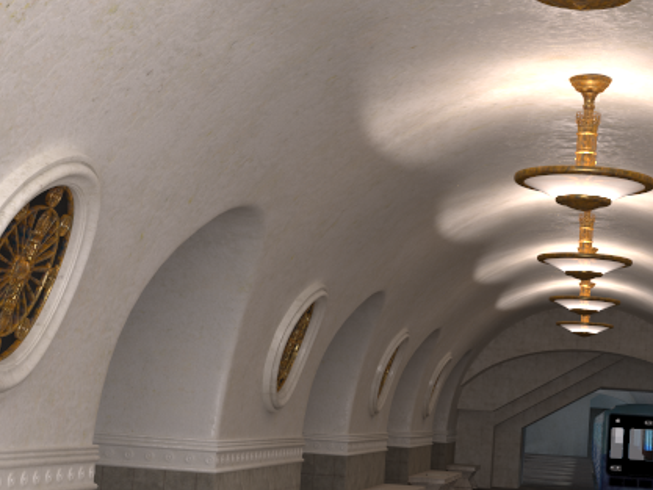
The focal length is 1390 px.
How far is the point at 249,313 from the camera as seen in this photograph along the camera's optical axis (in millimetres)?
10838

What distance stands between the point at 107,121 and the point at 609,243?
12.9 meters

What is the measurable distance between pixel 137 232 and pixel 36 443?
131 cm

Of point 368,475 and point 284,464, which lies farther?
point 368,475

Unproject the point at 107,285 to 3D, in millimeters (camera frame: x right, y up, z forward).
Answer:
(-1206, -229, 7791)

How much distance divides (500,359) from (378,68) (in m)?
20.7

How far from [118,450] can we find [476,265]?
27.9 ft

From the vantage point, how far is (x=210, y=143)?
798cm

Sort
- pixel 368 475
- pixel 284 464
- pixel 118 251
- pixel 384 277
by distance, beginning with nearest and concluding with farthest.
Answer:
pixel 118 251 → pixel 284 464 → pixel 384 277 → pixel 368 475

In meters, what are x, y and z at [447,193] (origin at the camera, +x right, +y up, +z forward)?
(1.15, 0.49, 13.18)

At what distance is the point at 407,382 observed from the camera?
885 inches

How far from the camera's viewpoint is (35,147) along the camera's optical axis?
6229mm

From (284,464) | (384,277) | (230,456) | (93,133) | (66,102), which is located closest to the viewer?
(66,102)

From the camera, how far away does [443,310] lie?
2012cm

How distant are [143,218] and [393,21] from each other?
1.80m

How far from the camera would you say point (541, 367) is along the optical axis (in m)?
29.6

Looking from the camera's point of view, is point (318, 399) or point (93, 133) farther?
point (318, 399)

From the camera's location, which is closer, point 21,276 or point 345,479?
point 21,276

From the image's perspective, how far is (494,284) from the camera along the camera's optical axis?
21180mm

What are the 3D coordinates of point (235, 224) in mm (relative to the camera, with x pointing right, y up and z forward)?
(-640, 141, 9970)

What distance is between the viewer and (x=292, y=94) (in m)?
8.28

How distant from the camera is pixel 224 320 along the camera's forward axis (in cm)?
1071

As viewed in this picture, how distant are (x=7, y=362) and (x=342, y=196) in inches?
185
